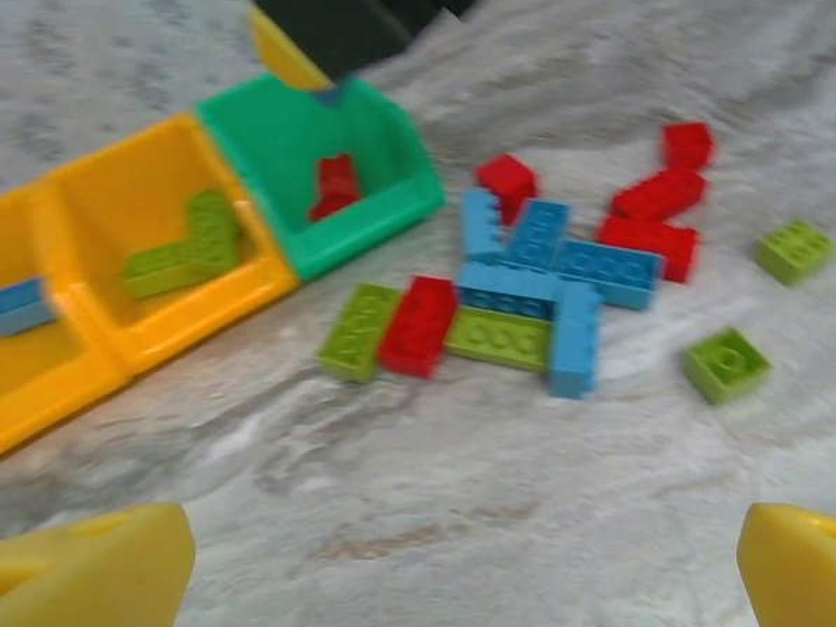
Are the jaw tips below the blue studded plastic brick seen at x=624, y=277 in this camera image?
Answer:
Yes.
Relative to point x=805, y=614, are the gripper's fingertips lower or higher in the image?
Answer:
The gripper's fingertips are higher in the image.
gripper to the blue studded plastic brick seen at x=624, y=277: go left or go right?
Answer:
Right, no doubt.
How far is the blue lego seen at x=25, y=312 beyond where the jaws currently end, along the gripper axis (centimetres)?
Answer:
Approximately 29.7 cm.
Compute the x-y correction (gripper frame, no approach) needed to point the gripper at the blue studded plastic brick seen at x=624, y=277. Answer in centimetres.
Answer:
The gripper should go 10.1 cm right and 4.7 cm down.
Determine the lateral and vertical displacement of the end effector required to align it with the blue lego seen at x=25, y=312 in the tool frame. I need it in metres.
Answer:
Aligning the claw with the blue lego seen at x=25, y=312 in gripper coordinates takes 0.324 m left and 0.092 m down.
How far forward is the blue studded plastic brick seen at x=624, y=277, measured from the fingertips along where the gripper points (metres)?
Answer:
It's 0.254 m.
